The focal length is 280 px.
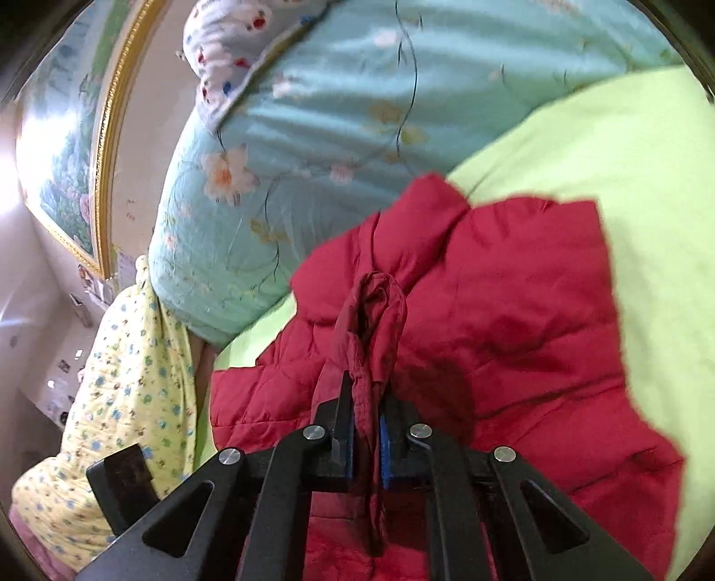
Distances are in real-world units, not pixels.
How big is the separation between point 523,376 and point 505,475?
9.8cm

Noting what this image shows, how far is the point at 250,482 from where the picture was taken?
2.45 inches

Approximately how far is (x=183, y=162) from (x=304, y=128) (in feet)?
0.762

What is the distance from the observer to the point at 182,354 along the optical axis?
26.40 inches

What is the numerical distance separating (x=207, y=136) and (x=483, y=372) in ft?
1.457

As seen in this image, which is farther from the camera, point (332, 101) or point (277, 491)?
point (332, 101)

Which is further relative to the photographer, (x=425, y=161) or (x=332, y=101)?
(x=425, y=161)

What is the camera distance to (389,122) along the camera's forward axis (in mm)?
277

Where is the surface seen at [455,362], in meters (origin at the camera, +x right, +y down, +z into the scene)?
(0.060, 0.036, 0.168)

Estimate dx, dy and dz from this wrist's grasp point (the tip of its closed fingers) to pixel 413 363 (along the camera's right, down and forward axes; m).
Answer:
(0.034, 0.002, 0.054)

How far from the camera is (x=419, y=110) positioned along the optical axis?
0.259 metres

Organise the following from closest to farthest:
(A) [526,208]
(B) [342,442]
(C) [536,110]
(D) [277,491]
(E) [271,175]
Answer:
(D) [277,491] → (B) [342,442] → (A) [526,208] → (C) [536,110] → (E) [271,175]

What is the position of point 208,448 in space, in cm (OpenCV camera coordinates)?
(-41.0, 37.8, 58.2)

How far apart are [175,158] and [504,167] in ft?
1.725

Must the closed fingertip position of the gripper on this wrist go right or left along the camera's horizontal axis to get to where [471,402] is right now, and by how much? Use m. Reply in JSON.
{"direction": "right", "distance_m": 0.067}

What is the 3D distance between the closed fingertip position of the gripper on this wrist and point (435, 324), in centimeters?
7.6

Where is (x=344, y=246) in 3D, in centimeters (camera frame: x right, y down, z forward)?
(-2.2, -7.5, 34.0)

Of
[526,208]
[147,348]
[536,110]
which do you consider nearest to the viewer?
[526,208]

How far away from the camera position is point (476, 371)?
16.1 centimetres

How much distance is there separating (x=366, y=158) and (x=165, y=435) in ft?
2.504

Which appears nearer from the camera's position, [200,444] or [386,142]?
[386,142]

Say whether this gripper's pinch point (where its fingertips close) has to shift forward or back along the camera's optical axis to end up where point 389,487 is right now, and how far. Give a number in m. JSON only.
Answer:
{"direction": "back", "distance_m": 0.063}

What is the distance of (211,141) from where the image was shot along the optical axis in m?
0.306

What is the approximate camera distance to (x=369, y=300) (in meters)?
0.120

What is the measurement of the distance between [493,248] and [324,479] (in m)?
0.156

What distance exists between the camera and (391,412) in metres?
0.089

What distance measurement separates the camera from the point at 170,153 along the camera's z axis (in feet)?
1.794
